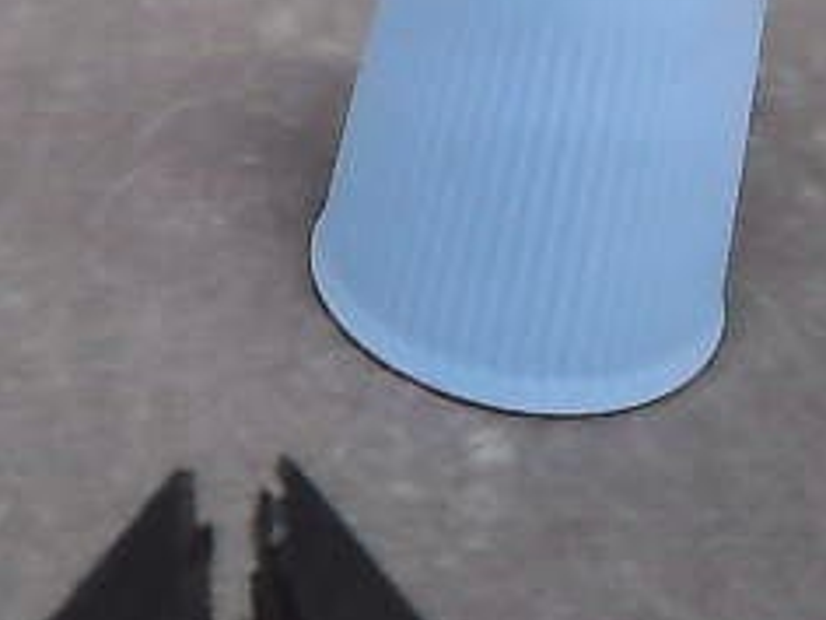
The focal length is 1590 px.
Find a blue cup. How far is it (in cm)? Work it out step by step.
Position in the image: (526, 218)
Edge pixels: (367, 37), (749, 87)
Size in pixels = √((749 − 367)² + (87 − 37)²) = 385 px
Actual size ≈ 6.8 cm
Distance = focal length × actual size ÷ size in pixels = 1590 × 6.8 ÷ 385 = 28.1 cm
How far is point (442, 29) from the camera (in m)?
0.276
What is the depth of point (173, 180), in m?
0.354
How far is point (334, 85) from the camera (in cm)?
39.2
